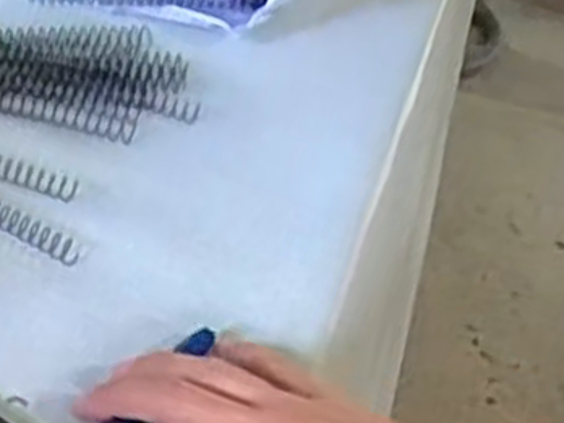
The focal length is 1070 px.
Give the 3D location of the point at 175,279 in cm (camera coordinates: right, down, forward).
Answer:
(-5.0, 3.2, 50.7)

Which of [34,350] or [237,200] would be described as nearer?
[34,350]

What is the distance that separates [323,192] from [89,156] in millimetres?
124

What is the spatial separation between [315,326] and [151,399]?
0.380ft

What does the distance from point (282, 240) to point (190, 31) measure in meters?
0.170

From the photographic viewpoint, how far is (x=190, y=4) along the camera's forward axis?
26.22 inches

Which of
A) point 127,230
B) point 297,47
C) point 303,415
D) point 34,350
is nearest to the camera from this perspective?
point 303,415

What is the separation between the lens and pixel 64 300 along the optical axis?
48.5cm

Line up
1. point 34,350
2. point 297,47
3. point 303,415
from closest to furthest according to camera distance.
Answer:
point 303,415
point 34,350
point 297,47

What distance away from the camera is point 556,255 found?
1751 millimetres

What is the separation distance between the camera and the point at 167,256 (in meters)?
0.517

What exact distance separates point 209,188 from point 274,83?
0.344 feet

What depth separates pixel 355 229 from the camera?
562mm

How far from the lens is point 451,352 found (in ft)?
5.052

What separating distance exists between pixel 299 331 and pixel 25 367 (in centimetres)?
12.9

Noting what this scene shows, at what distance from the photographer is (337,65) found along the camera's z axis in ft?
2.228

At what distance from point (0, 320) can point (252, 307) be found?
0.384ft

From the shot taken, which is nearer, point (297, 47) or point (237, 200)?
point (237, 200)

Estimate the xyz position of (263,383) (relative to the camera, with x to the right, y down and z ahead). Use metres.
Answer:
(-0.008, 0.069, 0.437)

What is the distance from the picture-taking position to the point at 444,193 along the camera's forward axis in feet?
5.754

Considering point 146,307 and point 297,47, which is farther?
point 297,47

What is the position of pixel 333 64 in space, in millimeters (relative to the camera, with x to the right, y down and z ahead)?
(30, -91, 676)

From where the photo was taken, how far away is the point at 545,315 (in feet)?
5.426
